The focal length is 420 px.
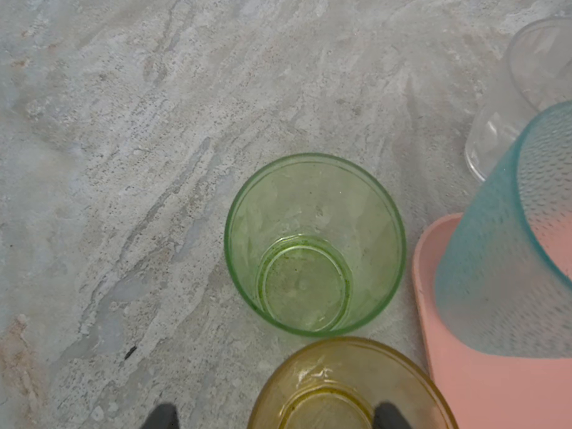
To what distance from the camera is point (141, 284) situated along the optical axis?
0.802ft

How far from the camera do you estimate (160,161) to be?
275 mm

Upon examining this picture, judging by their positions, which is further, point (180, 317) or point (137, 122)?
point (137, 122)

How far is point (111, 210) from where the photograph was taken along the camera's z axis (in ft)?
0.856

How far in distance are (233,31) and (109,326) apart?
216mm

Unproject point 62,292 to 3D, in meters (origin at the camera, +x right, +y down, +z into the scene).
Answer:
(-0.127, 0.041, 0.241)

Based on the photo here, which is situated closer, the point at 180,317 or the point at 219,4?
the point at 180,317

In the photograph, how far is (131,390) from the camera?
0.732ft

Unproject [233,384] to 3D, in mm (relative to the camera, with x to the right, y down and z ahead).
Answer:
(-28, 82, 226)

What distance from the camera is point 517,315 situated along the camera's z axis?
0.503 feet

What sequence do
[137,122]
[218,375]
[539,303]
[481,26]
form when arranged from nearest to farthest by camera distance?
1. [539,303]
2. [218,375]
3. [137,122]
4. [481,26]

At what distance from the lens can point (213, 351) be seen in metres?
0.231

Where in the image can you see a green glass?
(313, 246)

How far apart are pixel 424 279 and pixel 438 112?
12.0cm

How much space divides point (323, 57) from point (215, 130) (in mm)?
99

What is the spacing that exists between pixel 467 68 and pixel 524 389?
205 mm

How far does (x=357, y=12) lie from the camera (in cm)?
33.0

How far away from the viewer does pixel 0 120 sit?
0.284 metres
